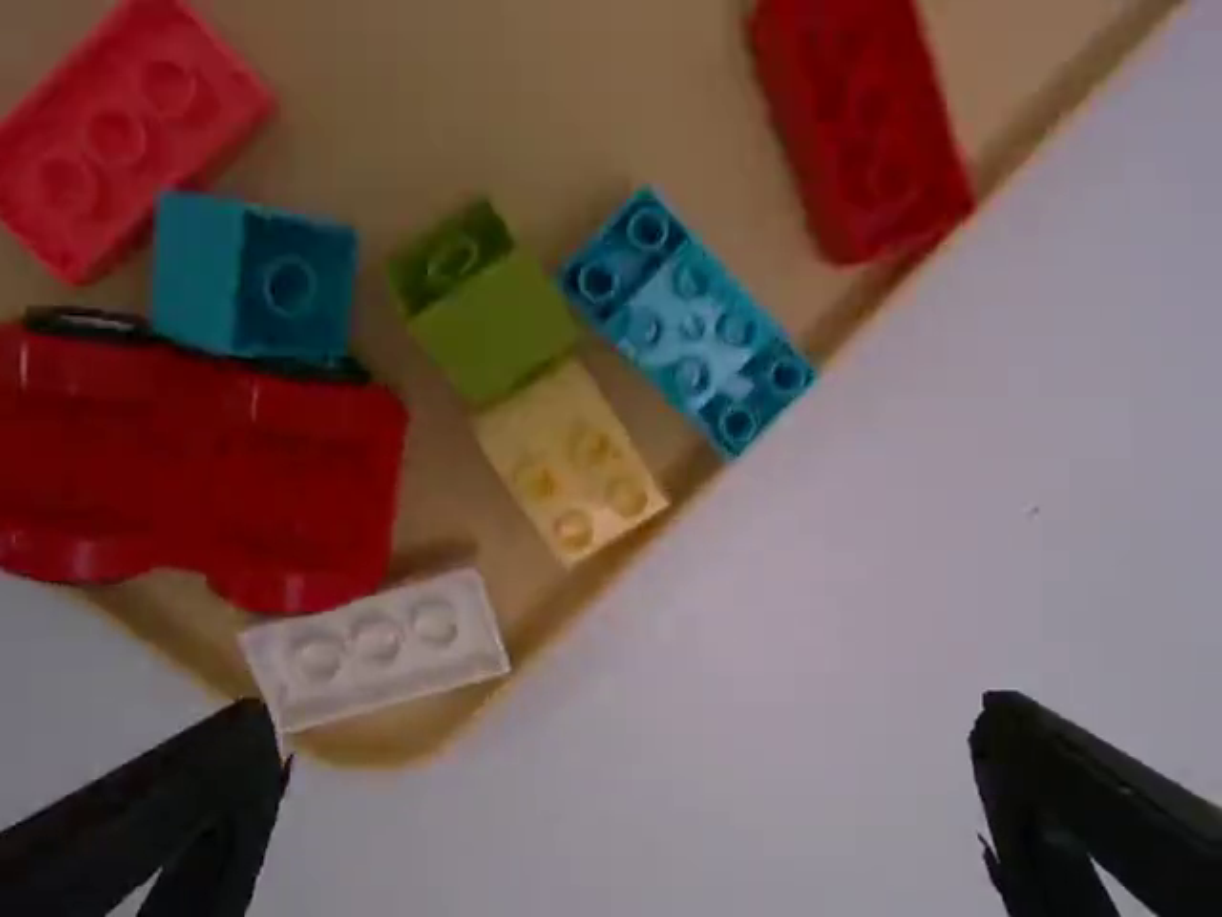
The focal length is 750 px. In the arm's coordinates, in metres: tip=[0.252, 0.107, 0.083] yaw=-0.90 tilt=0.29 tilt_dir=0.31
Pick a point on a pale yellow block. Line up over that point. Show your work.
Pale yellow block: at (569, 461)
Where the gripper would land: (589, 532)
Offset right in the image ≈ -0.005 m
Offset up in the image ≈ 0.018 m
Image right, in the arm's axes = (cos(yaw), sin(yaw)) = (cos(-0.90), sin(-0.90)) = (0.622, -0.783)
Image up, in the arm's axes = (-sin(yaw), cos(yaw)) = (0.783, 0.622)
Move = offset right * image right + offset up * image up = -0.005 * (0.622, -0.783) + 0.018 * (0.783, 0.622) = (0.011, 0.015) m
Target = tip + move = (0.252, 0.107) + (0.011, 0.015) = (0.263, 0.122) m
Distance to move = sqrt(0.011^2 + 0.015^2) = 0.019 m
Lined up before the move (within 0.02 m)? 0.019 < 0.02, so yes
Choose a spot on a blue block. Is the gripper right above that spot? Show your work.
Blue block: at (688, 323)
Where the gripper would land: (589, 532)
Offset right in the image ≈ 0.024 m
Offset up in the image ≈ 0.051 m
Image right, in the arm's axes = (cos(yaw), sin(yaw)) = (cos(-0.90), sin(-0.90)) = (0.622, -0.783)
Image up, in the arm's axes = (-sin(yaw), cos(yaw)) = (0.783, 0.622)
Move = offset right * image right + offset up * image up = 0.024 * (0.622, -0.783) + 0.051 * (0.783, 0.622) = (0.055, 0.013) m
Target = tip + move = (0.252, 0.107) + (0.055, 0.013) = (0.307, 0.120) m
Distance to move = sqrt(0.055^2 + 0.013^2) = 0.057 m
Lined up (within 0.02 m)? 0.057 >= 0.02, so no
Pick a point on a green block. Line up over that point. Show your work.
Green block: at (487, 316)
Where the gripper would land: (589, 532)
Offset right in the image ≈ -0.023 m
Offset up in the image ≈ 0.054 m
Image right, in the arm's axes = (cos(yaw), sin(yaw)) = (cos(-0.90), sin(-0.90)) = (0.622, -0.783)
Image up, in the arm's axes = (-sin(yaw), cos(yaw)) = (0.783, 0.622)
Move = offset right * image right + offset up * image up = -0.023 * (0.622, -0.783) + 0.054 * (0.783, 0.622) = (0.028, 0.052) m
Target = tip + move = (0.252, 0.107) + (0.028, 0.052) = (0.280, 0.159) m
Distance to move = sqrt(0.028^2 + 0.052^2) = 0.059 m
Lined up before the move (within 0.02 m)? 0.059 >= 0.02, so no
